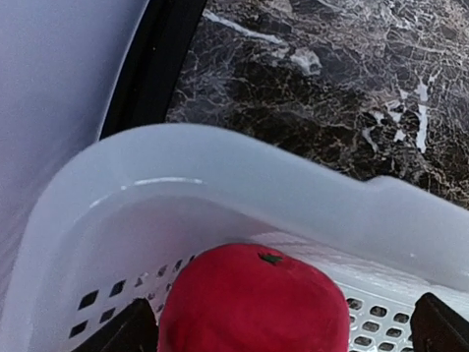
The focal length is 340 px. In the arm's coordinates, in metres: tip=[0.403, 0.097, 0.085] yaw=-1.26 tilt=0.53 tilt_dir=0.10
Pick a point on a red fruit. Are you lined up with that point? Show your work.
Red fruit: at (250, 310)
Going straight down, the gripper lands at: (285, 318)
Error right in the picture ≈ -0.010 m
Error up in the picture ≈ 0.004 m
Picture right, in the arm's axes = (cos(yaw), sin(yaw)) = (cos(-1.26), sin(-1.26)) = (0.306, -0.952)
Picture up, in the arm's axes = (-sin(yaw), cos(yaw)) = (0.952, 0.306)
Move = error right × picture right + error up × picture up = -0.010 × (0.306, -0.952) + 0.004 × (0.952, 0.306) = (0.001, 0.011) m
New position = tip + move = (0.403, 0.097) + (0.001, 0.011) = (0.404, 0.108) m
Distance to move = √(0.001² + 0.011²) = 0.011 m
Lined up (within 0.02 m)? 0.011 < 0.02, so yes
